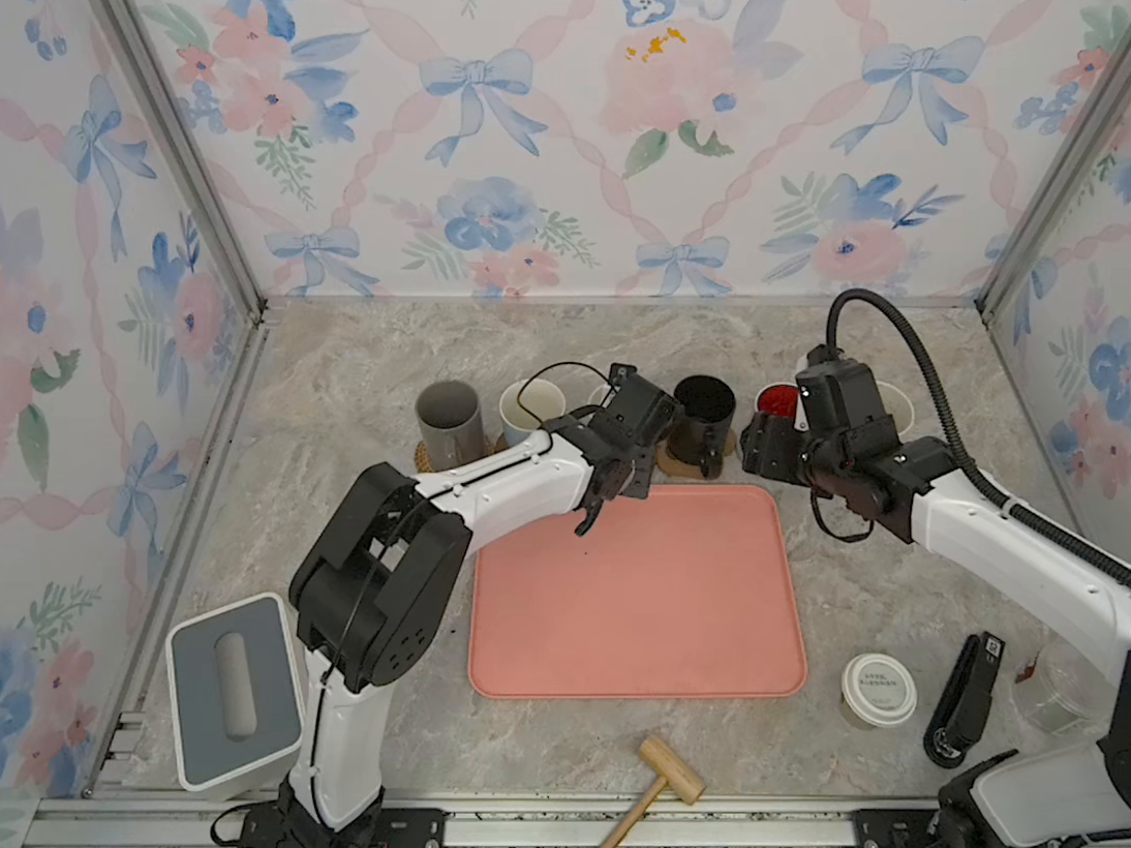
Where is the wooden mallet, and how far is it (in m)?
(679, 782), 0.780 m
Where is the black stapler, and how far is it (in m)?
(958, 722), 0.795 m
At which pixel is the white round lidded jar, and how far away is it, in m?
(879, 690), 0.792 m
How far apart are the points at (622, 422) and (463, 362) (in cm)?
45.9
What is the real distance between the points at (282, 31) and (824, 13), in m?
0.649
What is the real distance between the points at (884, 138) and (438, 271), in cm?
67.8
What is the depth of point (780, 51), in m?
0.950
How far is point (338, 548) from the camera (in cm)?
53.3
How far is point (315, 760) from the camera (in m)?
0.602
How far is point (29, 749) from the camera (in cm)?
76.5
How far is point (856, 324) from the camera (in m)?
1.206
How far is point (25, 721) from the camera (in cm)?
76.3
